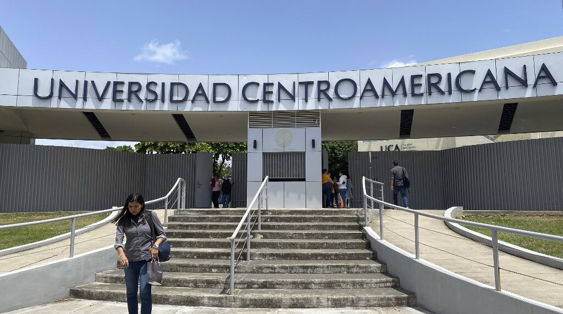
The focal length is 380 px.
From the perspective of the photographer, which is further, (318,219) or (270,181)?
(270,181)

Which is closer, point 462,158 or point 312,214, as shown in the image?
point 312,214

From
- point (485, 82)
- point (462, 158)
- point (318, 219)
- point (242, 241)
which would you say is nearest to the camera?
point (242, 241)

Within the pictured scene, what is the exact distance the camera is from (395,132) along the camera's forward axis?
15.6m

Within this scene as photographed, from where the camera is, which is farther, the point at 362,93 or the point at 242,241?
the point at 362,93

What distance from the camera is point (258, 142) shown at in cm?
1209

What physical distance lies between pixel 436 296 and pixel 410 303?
0.54 meters

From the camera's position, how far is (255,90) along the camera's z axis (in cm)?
1209

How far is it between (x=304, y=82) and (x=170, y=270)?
7.26m

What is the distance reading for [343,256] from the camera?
283 inches

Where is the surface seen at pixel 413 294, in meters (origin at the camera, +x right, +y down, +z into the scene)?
(1.96, 2.04, 5.65)

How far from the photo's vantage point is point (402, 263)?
20.0ft

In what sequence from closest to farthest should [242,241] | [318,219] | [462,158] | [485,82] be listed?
[242,241] → [318,219] → [485,82] → [462,158]

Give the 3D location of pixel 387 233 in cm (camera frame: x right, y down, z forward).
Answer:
(227, 162, 814)

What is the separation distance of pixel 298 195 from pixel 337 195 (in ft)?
10.2

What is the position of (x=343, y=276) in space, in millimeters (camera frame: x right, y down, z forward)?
(1036, 1994, 6344)

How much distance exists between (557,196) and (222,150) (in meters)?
21.2

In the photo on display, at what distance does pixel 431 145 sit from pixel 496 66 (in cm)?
1499

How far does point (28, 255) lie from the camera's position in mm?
7027

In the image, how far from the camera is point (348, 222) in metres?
8.92

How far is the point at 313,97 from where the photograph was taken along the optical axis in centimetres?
1192

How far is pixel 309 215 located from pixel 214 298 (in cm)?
401

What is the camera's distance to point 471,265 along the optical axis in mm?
5551
